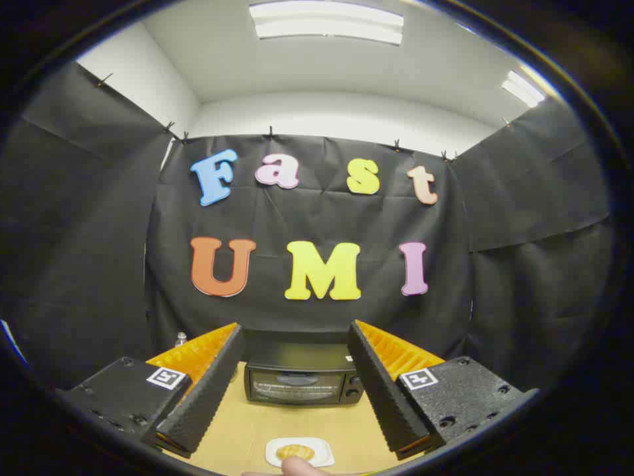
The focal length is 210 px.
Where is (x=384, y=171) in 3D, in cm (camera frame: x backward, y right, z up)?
(-117.4, 40.8, 45.4)

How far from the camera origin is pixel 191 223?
35.53 inches

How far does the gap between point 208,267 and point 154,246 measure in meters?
0.308

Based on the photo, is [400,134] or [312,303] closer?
[312,303]

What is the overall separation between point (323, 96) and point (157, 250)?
7.231 feet

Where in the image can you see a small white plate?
(275, 455)

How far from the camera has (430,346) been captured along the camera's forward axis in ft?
2.931

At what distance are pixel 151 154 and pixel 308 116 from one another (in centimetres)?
142.4

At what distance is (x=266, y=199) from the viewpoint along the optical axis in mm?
1014

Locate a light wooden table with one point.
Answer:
[240, 423]

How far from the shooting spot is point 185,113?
1505mm

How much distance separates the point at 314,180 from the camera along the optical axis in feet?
3.571

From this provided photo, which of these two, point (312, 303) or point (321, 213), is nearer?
point (312, 303)

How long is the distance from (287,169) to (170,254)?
776 mm

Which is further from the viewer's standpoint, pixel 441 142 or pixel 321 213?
pixel 441 142

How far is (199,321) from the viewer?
77.6cm

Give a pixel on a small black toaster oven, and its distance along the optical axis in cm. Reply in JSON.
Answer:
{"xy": [301, 384], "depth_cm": 42.6}

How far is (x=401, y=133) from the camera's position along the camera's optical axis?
5.441 feet

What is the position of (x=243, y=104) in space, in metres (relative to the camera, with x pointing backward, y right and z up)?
(-1.698, -0.733, 1.631)

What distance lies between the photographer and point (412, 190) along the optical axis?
115.1cm
